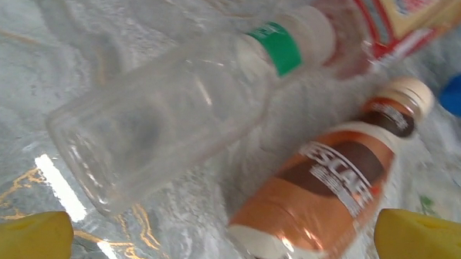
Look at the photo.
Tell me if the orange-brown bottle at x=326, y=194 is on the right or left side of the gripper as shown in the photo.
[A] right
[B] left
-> A
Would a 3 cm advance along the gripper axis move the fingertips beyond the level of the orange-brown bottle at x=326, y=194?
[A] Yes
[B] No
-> B
